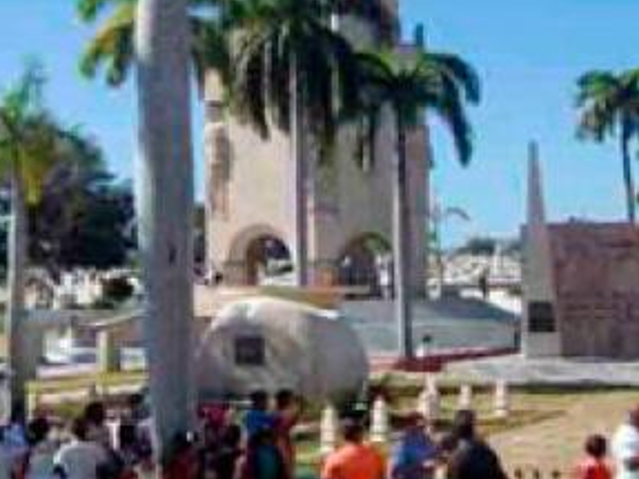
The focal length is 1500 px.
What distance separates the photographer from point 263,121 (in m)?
38.9

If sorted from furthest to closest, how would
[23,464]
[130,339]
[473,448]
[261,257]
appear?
[261,257], [130,339], [23,464], [473,448]

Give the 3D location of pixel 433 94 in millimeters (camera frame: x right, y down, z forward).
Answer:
(3155, -4002, 41697)

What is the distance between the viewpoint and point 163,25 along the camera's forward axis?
48.3 ft

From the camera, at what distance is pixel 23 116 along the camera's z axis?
35340mm

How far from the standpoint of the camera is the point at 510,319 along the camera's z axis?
58426mm

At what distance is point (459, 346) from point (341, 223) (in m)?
11.5

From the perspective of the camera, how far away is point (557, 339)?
4203 cm

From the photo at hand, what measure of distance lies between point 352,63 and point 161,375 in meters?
25.7

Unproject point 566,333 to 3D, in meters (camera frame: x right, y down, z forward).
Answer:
(6.99, 2.64, 42.03)

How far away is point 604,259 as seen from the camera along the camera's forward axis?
41860 mm

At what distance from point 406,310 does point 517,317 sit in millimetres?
20108

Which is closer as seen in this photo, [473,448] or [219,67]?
[473,448]

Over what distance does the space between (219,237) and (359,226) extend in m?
6.05

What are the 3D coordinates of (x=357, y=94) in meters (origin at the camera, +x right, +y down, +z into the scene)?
(1.00, -3.77, 39.46)

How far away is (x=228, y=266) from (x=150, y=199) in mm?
50238

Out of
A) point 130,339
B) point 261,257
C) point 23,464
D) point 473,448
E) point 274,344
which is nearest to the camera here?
point 473,448

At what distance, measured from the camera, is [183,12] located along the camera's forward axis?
14906 mm

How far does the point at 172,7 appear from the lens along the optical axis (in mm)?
14763

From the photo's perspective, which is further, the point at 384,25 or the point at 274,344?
the point at 384,25

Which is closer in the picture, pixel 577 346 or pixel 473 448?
pixel 473 448

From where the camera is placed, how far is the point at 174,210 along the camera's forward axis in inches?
578

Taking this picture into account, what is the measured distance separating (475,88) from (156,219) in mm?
28469
